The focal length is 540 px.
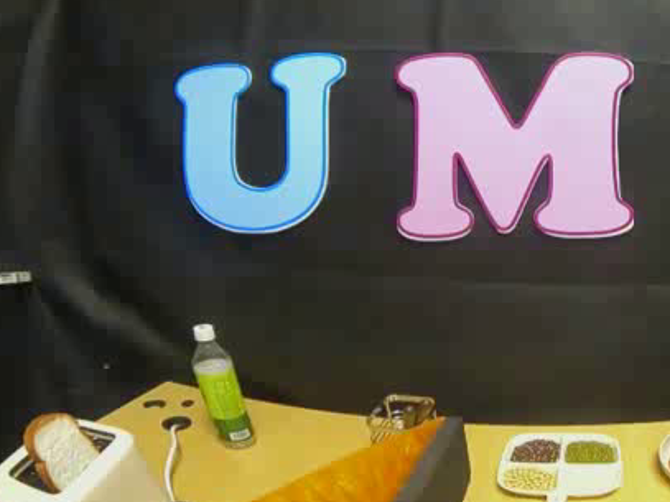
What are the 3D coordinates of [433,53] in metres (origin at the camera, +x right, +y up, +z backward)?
(0.133, 0.346, -0.780)

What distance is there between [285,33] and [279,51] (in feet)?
0.121

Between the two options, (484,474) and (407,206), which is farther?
(407,206)

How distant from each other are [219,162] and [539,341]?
646 millimetres

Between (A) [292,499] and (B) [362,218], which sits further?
(B) [362,218]

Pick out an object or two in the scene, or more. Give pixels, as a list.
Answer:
- white toaster (74, 497)

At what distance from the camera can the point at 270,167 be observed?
91.7cm

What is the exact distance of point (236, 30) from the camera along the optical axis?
91.5 cm

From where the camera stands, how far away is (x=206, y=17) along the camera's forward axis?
93.9cm

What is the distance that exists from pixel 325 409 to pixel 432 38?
0.736m

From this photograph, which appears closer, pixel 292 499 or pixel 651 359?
pixel 292 499

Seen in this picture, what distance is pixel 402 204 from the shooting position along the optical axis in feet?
2.744

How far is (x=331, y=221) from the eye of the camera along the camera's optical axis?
888 millimetres

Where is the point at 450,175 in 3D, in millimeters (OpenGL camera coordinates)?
(173, 131, -797)

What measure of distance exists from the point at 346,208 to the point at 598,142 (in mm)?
412

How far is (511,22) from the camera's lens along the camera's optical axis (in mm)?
726

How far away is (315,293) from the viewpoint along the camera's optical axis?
3.027 ft

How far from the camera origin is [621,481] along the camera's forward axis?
549 millimetres
